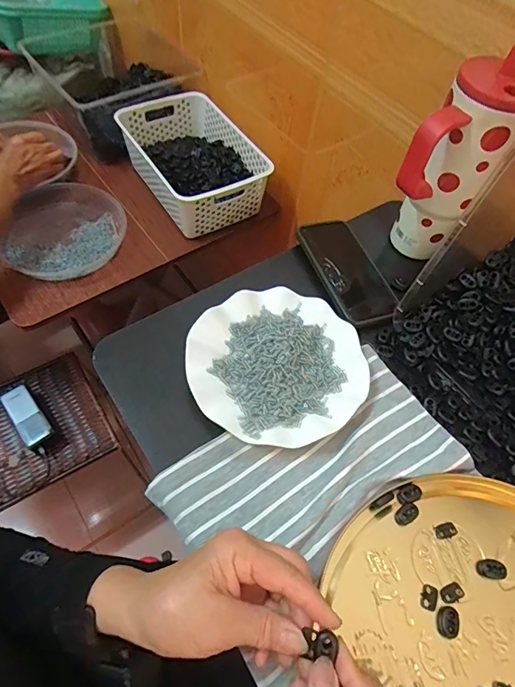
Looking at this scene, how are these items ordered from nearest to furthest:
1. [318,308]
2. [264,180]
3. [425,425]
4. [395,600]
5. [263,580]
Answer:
1. [263,580]
2. [395,600]
3. [425,425]
4. [318,308]
5. [264,180]

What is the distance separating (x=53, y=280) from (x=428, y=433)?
66.9 cm

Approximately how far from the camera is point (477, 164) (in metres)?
0.433

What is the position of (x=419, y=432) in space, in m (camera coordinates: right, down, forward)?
(0.165, 0.091, 0.428)

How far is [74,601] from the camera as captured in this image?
1.024 feet

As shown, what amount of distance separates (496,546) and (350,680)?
20.4 centimetres

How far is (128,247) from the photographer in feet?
2.672

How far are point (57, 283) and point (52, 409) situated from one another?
27.4 cm

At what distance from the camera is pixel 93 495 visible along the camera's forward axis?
106.1 centimetres

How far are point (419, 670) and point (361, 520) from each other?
0.368ft

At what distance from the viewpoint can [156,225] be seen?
0.849 m

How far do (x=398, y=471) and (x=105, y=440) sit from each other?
25.07 inches

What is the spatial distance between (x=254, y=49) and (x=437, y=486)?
3.202ft

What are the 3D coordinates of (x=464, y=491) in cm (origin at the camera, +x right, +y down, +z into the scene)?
(19.7, 14.1, 39.9)

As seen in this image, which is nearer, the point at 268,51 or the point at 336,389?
the point at 336,389

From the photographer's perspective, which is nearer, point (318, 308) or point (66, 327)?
point (318, 308)

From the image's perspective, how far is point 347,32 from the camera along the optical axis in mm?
579

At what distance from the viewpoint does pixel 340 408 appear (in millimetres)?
420

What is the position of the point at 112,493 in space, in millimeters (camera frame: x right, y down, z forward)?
(-371, 384, 1072)

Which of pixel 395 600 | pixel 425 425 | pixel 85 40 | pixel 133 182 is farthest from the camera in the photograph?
pixel 85 40

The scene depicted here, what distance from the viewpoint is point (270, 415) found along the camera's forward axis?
406 mm

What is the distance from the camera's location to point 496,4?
0.436 m

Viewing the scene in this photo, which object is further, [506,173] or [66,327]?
[66,327]
